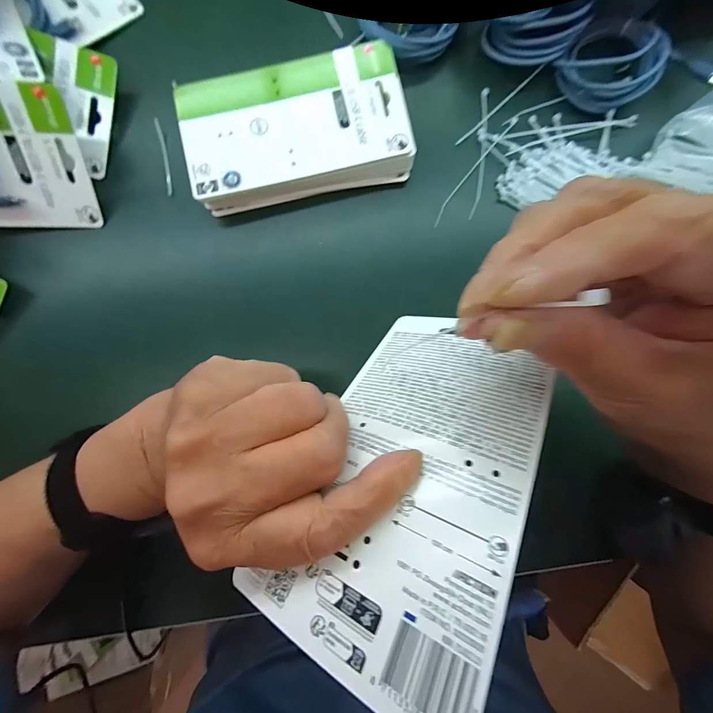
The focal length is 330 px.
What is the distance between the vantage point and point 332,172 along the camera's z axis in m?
0.270

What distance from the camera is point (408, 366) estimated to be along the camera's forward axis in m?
0.188

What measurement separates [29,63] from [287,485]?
0.373 meters

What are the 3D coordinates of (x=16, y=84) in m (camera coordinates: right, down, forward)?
(-0.247, -0.198, 0.238)

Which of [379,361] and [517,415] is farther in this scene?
[379,361]

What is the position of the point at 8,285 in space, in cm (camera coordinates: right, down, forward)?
(-29.5, -6.0, 27.7)

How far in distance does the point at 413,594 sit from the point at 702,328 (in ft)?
0.413

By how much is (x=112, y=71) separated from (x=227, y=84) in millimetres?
106

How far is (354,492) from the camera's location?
0.123 metres

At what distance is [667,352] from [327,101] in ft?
0.958

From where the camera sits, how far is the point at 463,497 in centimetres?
12.9

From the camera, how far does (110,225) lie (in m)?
0.291

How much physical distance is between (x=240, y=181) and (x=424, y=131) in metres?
0.169

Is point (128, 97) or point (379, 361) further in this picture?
point (128, 97)

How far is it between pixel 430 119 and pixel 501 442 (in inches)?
11.54

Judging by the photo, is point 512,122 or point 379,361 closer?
point 379,361

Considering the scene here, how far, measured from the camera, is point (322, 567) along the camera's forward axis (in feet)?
0.410

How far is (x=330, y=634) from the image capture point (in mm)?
112

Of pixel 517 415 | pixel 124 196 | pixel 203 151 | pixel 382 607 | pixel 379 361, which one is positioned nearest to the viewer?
pixel 382 607

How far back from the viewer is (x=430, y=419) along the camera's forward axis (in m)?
0.155

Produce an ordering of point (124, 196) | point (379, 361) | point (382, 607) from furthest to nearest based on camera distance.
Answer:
point (124, 196) → point (379, 361) → point (382, 607)

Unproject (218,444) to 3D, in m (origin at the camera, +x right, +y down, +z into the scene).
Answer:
(-0.051, 0.033, 0.122)

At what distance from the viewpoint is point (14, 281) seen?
28.2 cm
